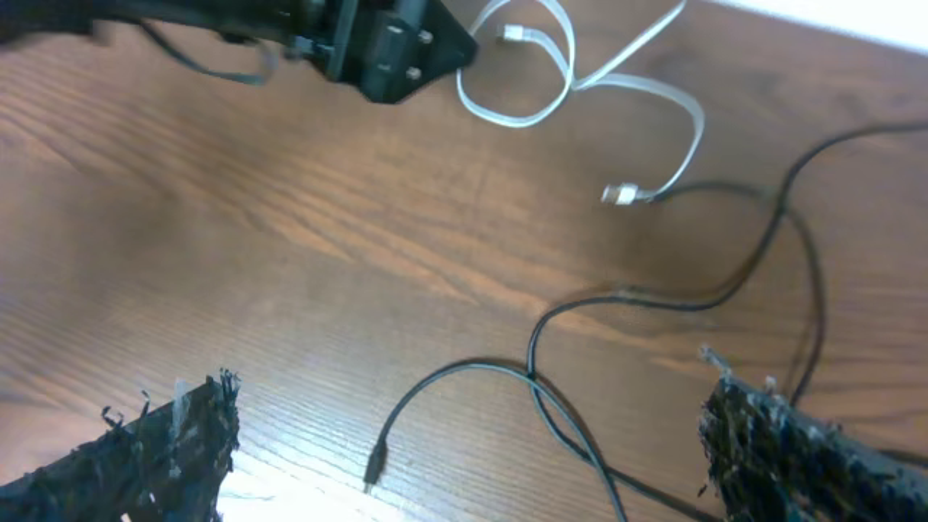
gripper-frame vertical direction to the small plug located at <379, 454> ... down
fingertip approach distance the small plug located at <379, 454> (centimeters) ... 18.6
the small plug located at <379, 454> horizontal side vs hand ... left
